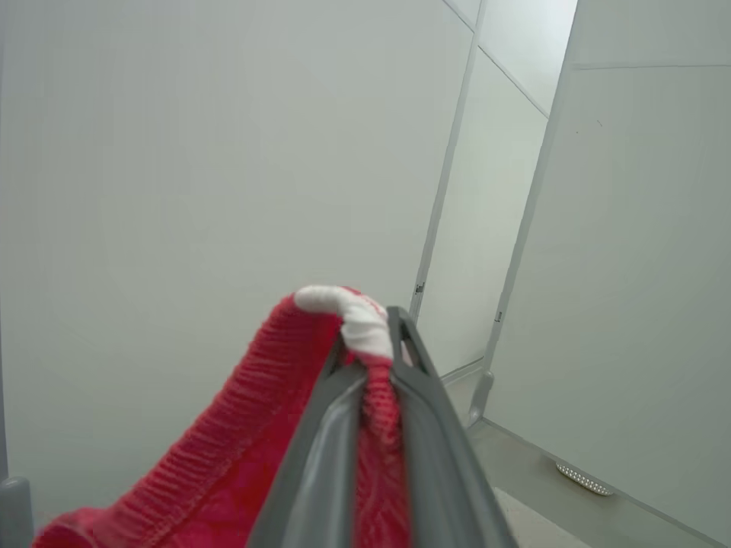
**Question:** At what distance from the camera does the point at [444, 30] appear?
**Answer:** 99.6 centimeters

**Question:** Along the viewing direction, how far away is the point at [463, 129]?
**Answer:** 115.6 centimeters

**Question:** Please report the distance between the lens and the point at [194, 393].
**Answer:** 73.2 centimeters

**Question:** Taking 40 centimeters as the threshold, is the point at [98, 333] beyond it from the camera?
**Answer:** Yes

